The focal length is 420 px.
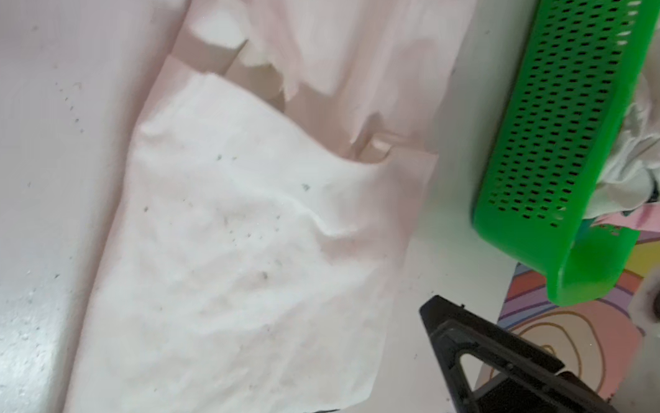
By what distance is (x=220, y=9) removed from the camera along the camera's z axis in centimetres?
19.9

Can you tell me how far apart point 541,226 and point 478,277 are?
14.4 centimetres

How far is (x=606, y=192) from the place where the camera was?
0.42 m

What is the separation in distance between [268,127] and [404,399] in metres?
0.38

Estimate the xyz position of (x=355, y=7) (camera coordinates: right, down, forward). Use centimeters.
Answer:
(1.3, -11.4, 26.6)

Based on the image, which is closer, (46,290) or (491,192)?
(46,290)

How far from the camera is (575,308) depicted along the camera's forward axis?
661 mm

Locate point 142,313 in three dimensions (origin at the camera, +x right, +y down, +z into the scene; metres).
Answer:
(-0.100, 0.053, 0.205)

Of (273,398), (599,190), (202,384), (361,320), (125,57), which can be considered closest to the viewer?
(125,57)

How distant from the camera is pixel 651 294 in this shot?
0.26 m

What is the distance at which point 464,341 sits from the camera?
0.754 ft

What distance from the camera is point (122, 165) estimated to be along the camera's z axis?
0.18 meters

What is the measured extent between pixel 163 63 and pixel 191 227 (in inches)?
3.14

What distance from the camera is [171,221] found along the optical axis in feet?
0.67

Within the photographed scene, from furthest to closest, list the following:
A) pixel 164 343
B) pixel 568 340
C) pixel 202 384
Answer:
1. pixel 568 340
2. pixel 202 384
3. pixel 164 343

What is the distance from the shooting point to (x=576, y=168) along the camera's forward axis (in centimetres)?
40.4

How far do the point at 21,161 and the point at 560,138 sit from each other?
0.42 metres

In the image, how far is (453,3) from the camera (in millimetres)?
351

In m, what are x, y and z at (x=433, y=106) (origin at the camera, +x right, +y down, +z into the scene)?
(0.080, -0.077, 0.373)

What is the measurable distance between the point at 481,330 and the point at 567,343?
47.7cm

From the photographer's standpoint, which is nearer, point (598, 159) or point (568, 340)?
point (598, 159)

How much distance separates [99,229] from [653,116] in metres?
0.43

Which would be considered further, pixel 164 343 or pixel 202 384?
pixel 202 384
